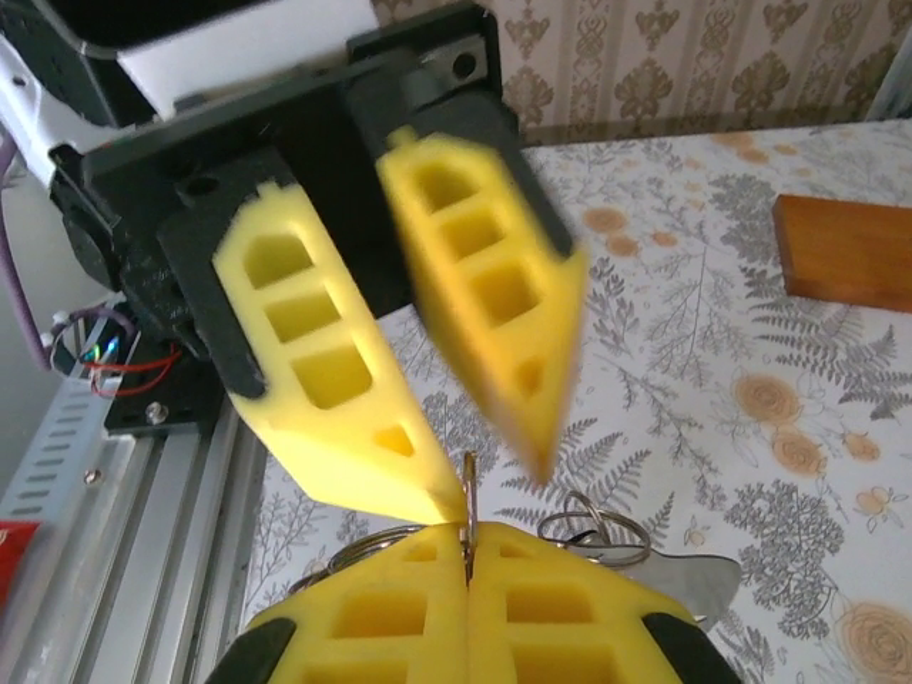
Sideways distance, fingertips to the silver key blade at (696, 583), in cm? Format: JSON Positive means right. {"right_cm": 11.8}
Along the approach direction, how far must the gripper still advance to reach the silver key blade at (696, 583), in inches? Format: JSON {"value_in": 5.0}
